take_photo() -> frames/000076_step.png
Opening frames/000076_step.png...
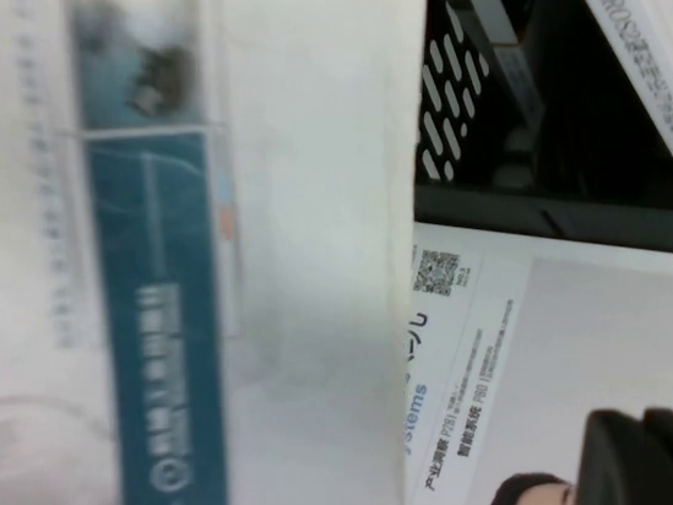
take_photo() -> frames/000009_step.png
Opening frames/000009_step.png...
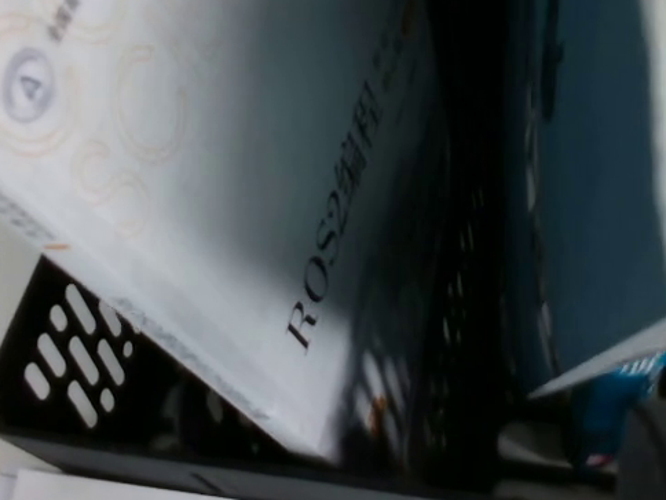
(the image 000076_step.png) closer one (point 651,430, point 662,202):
Point 651,430.
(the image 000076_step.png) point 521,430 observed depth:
316 mm.
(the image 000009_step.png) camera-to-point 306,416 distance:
264 mm.
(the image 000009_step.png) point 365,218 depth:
297 mm.
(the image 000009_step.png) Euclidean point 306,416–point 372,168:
92 mm.
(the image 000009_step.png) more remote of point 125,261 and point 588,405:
Point 588,405.
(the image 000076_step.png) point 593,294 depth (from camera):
320 mm.
